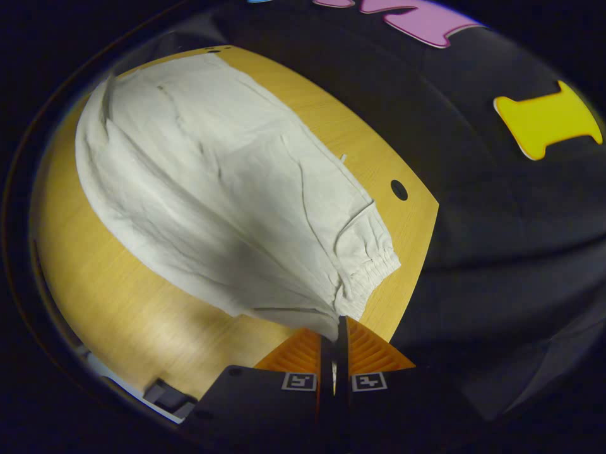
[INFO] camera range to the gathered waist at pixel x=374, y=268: 28.5 cm.
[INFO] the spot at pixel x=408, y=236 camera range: 35.6 cm.
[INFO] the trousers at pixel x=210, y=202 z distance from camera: 21.0 cm.
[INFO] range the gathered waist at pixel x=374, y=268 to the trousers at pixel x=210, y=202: 24.7 cm.
